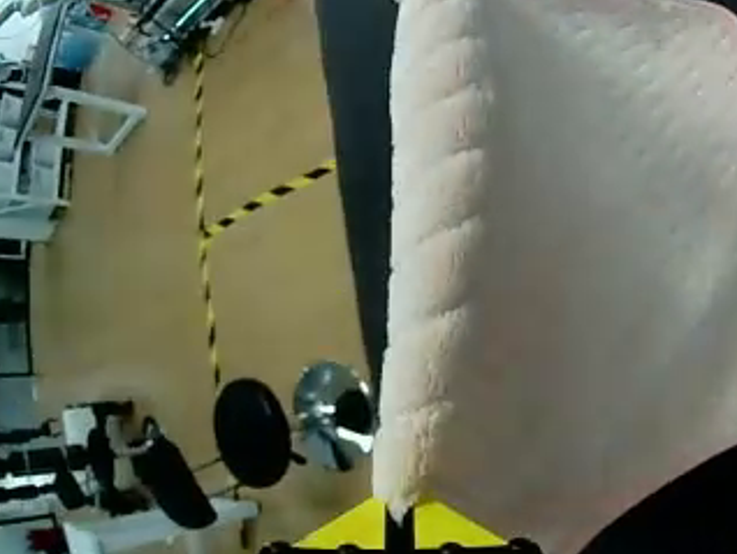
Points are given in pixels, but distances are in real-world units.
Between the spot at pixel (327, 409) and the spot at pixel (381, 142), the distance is 1.06 metres.
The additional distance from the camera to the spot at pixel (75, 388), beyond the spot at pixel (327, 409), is 1.46 metres.
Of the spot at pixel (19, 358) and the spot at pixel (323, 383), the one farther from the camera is the spot at pixel (19, 358).
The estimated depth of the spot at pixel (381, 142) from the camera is 0.52 metres.
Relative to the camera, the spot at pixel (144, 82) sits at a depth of 2.52 metres.
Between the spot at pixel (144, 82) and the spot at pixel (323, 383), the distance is 2.17 metres.
